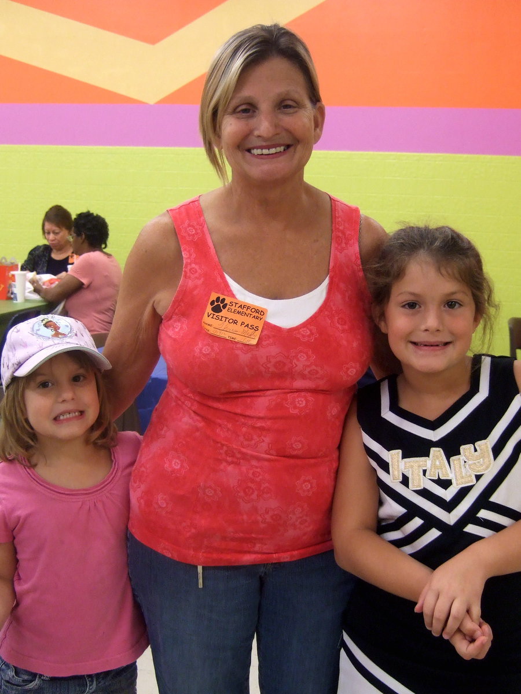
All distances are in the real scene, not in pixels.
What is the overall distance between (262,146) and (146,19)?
15.8 ft

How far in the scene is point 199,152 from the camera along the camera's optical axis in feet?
17.4

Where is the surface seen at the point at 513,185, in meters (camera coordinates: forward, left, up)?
(4.78, -1.96, 1.26)

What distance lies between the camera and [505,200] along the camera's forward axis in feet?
15.8

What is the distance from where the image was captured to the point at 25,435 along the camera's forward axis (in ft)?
4.27

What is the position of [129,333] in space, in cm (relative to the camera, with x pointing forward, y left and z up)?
(128, 27, 3)

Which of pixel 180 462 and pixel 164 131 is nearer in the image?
pixel 180 462

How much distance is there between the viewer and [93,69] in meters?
5.40

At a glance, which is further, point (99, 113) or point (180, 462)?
point (99, 113)

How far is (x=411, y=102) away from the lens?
4.84 metres

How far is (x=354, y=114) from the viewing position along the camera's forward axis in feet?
16.3

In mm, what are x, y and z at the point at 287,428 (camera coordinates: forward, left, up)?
(1130, -49, -150)

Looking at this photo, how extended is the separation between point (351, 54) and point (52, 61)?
264 cm

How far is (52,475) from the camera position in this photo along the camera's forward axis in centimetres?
131

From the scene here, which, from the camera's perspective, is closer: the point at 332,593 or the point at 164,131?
the point at 332,593

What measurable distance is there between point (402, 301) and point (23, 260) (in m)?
5.37

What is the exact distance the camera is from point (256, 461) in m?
1.14

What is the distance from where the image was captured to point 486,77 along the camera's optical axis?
15.4 ft

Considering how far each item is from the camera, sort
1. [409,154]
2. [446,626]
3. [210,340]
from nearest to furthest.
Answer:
[446,626]
[210,340]
[409,154]

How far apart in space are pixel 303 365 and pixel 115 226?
15.8 feet

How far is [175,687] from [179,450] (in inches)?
18.1

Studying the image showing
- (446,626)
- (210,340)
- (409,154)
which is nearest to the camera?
(446,626)

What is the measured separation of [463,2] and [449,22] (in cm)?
17
